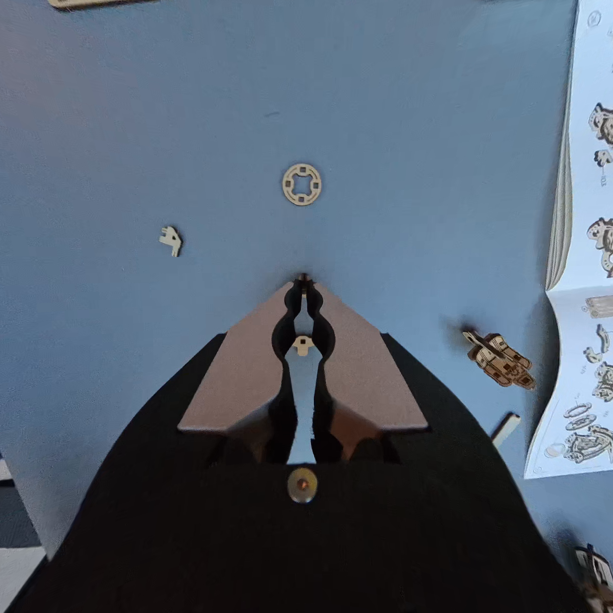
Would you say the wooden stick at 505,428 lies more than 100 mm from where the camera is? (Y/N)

Y

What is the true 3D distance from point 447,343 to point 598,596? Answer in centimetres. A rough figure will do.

roughly 23 cm

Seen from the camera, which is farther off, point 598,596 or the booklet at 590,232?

point 598,596

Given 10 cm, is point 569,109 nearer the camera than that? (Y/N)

N

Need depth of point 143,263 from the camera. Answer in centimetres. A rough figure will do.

roughly 16 cm

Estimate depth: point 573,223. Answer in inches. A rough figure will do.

roughly 6 in

